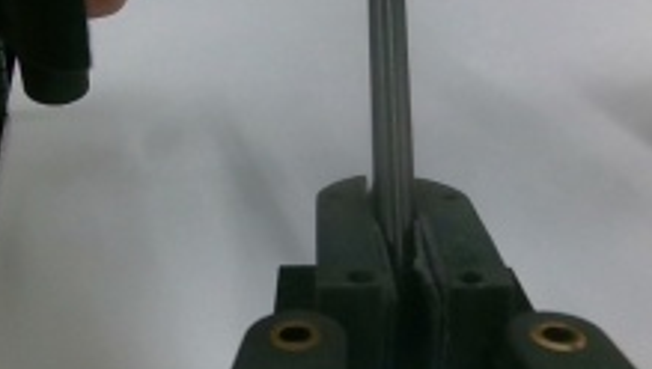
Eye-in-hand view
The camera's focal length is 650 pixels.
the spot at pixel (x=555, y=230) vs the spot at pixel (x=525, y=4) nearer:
The spot at pixel (x=555, y=230).
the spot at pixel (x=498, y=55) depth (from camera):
33.3 centimeters.
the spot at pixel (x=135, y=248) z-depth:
25.0 centimeters.
